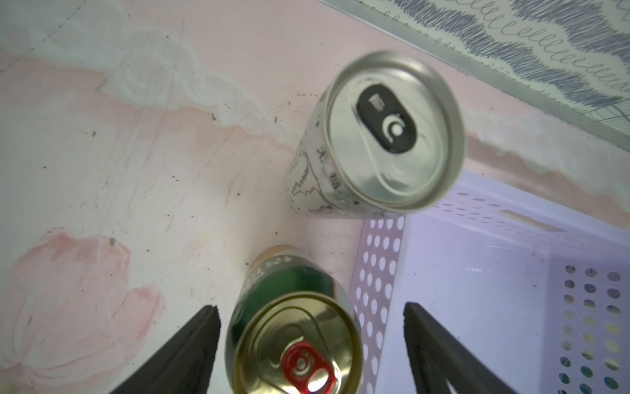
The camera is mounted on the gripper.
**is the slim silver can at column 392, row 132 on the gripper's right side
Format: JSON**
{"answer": true}

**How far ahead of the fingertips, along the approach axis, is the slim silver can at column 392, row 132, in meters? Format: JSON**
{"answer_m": 0.015}

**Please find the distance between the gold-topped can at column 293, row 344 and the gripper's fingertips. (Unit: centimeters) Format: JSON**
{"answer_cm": 1.2}

